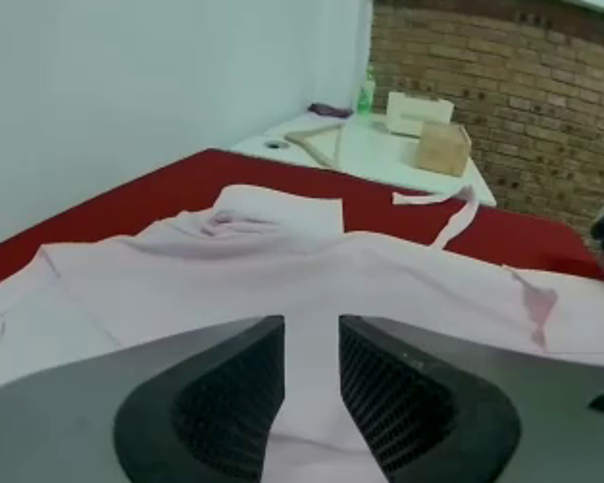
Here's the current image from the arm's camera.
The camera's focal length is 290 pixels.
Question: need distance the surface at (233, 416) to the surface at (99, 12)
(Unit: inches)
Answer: Around 20.2 inches.

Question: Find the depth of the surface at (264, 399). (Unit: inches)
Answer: Around 4.2 inches.

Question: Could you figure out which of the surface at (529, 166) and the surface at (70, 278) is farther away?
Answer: The surface at (529, 166).

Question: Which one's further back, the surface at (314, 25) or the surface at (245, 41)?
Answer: The surface at (314, 25).

